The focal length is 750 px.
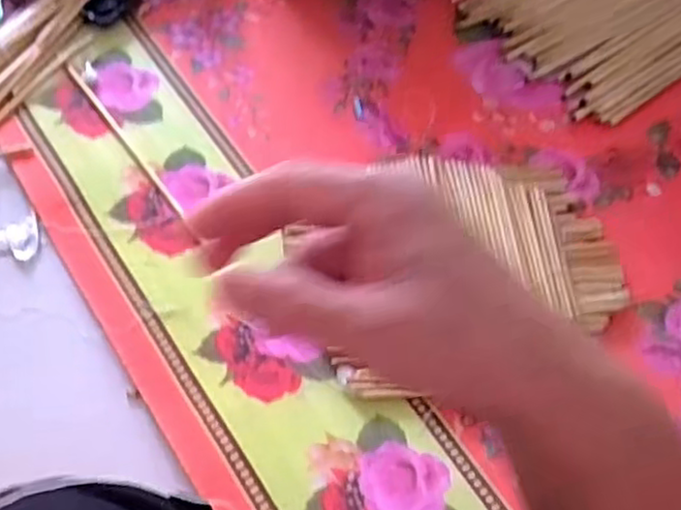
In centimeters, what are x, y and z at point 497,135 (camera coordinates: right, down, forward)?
(21.4, -16.1, 107.7)

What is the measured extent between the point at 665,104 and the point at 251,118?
583 millimetres

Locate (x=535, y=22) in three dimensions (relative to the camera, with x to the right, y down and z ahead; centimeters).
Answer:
(28.9, -34.5, 119.5)

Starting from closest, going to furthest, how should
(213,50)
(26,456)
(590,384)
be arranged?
(590,384) → (26,456) → (213,50)

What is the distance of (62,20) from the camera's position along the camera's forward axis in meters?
1.091

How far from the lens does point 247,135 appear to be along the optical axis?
1.037 m

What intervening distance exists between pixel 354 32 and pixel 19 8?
0.498 meters

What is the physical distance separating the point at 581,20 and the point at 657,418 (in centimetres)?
107.8

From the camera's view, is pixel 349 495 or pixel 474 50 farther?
pixel 474 50

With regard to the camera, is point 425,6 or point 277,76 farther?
point 425,6

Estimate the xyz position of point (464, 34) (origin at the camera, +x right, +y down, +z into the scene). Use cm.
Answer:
(18.3, -32.8, 118.4)

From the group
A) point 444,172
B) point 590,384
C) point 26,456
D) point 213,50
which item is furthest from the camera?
point 213,50

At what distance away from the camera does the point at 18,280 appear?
2.852ft

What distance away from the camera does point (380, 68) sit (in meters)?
1.126

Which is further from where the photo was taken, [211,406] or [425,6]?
[425,6]

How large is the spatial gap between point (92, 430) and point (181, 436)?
0.098m

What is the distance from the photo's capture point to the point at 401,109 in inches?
42.81

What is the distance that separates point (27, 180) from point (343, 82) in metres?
0.458

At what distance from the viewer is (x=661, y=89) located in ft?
3.740

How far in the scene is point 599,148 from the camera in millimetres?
1073

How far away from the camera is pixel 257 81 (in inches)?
43.18

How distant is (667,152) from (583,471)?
90.4cm

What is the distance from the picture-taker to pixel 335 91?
109.2 cm
